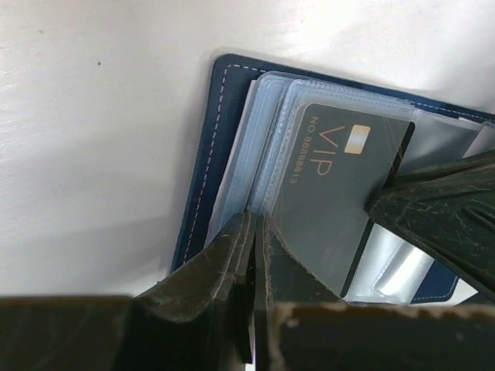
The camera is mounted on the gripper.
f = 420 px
What is the remaining forward travel for the fingers to reach the black card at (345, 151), in meters? Roughly is fine. Tell me briefly. Around 0.02 metres forward.
Where does the black card sit, left or right, with respect to the gripper? Tell me briefly. Right, judging by the image.
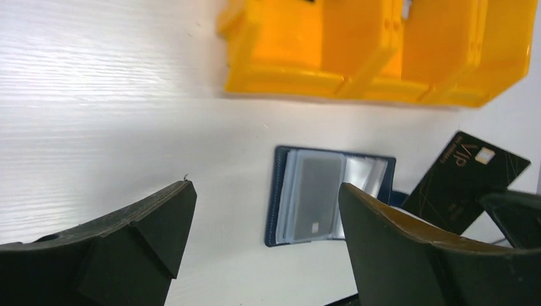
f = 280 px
What is the remaining forward travel for the fingers to reach the card holder at (303, 220), in meters? Roughly is fine. Tell me briefly. Around 0.05 metres forward.
Where does the black card sit, left or right, with respect to the gripper? Tell me briefly. Right, judging by the image.
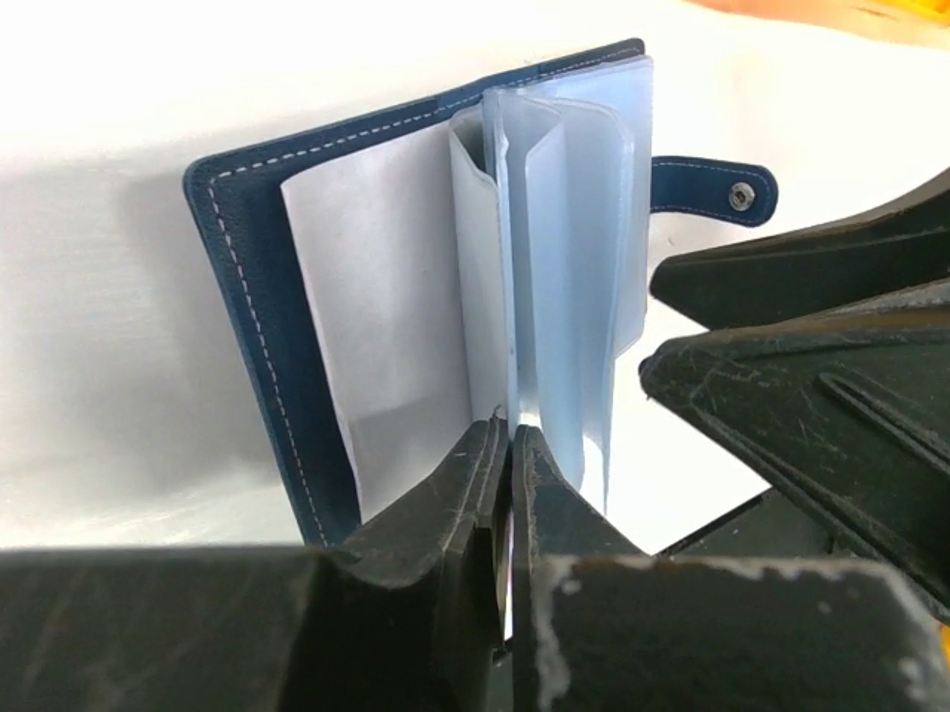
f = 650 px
What is the remaining forward travel for the fingers to reach the dark navy-blue bifold card holder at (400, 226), in meters? Roughly is fine. Tell me briefly. Around 0.06 metres forward.
Where does the dark navy-blue bifold card holder sit, left or right, with respect to the gripper? Tell me briefly. Left, judging by the image.
